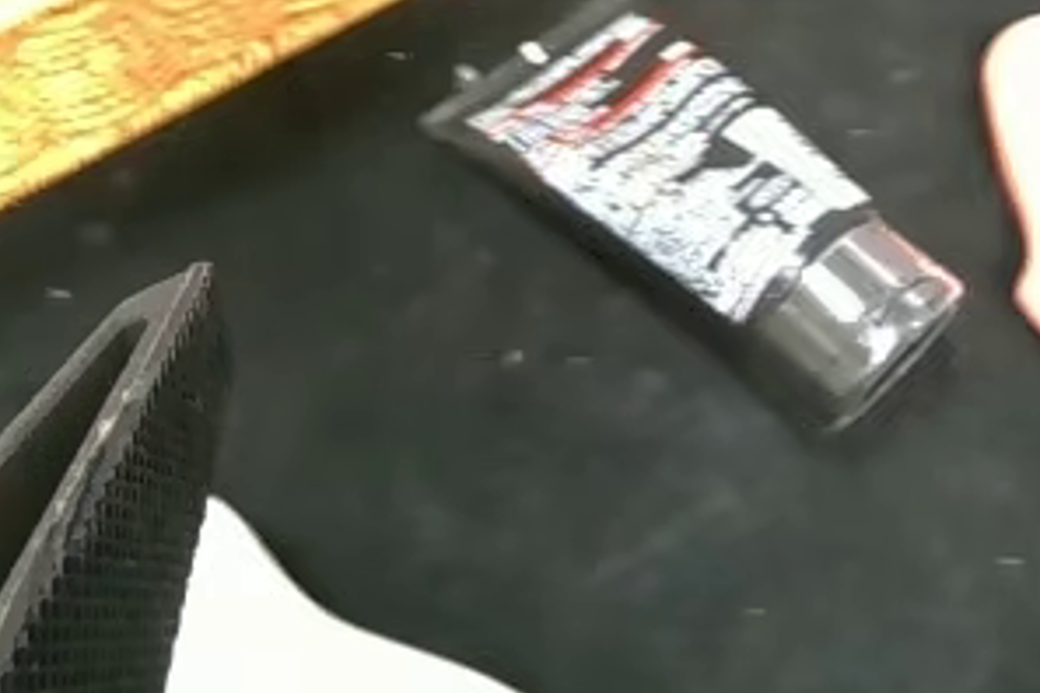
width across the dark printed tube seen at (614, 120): 4.9 centimeters
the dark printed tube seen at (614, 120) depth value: 28.0 centimeters
